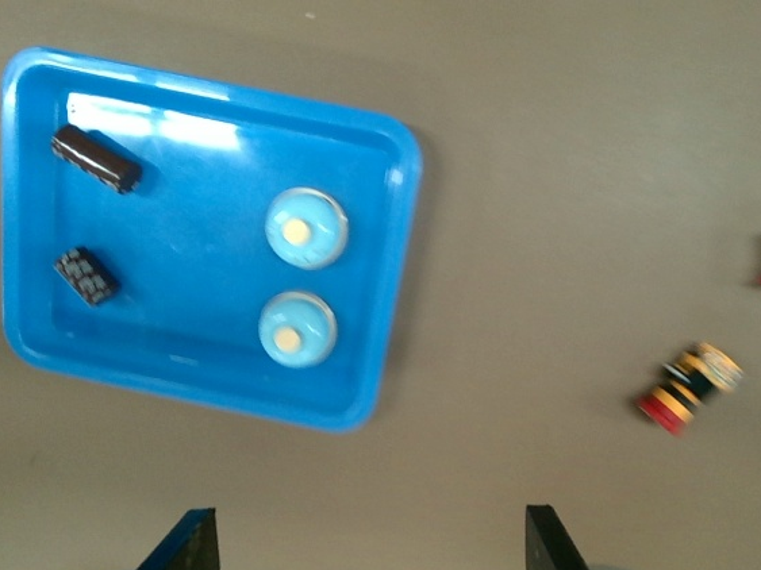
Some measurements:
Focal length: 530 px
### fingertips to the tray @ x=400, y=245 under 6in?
No

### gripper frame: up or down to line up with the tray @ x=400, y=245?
Up

